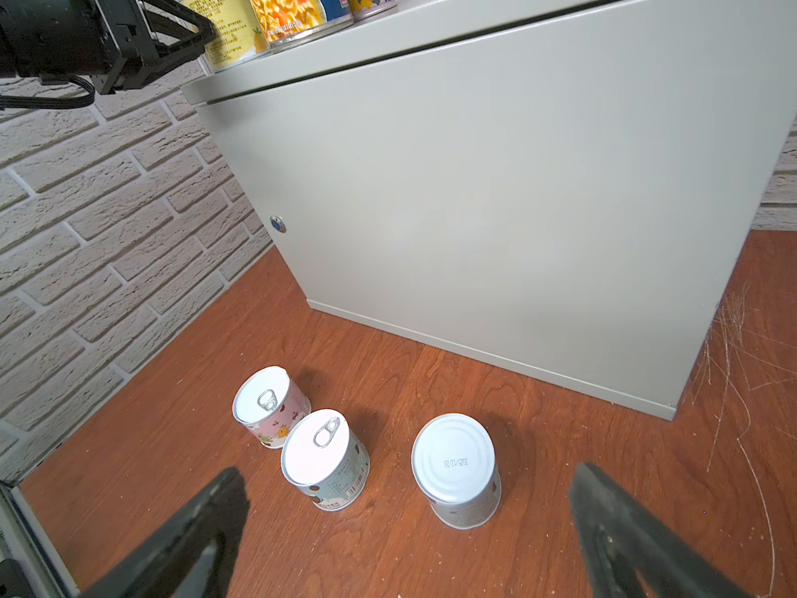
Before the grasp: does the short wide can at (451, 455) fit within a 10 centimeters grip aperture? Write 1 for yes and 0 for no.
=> 1
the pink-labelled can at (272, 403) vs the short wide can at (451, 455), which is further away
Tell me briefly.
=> It would be the pink-labelled can.
